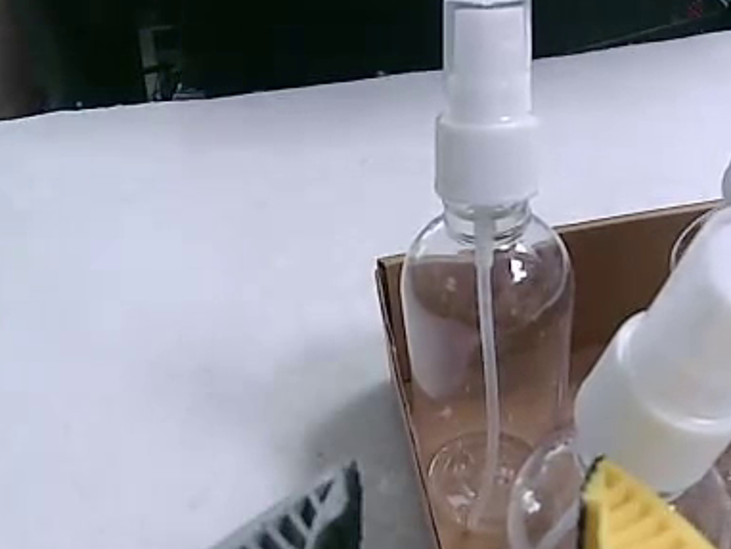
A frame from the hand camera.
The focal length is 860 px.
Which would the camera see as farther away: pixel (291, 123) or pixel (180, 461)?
pixel (291, 123)
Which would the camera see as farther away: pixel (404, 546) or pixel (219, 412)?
pixel (219, 412)
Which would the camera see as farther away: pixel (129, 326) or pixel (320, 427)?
pixel (129, 326)
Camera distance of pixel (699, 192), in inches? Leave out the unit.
15.1
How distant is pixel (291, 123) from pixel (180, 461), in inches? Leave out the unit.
8.8
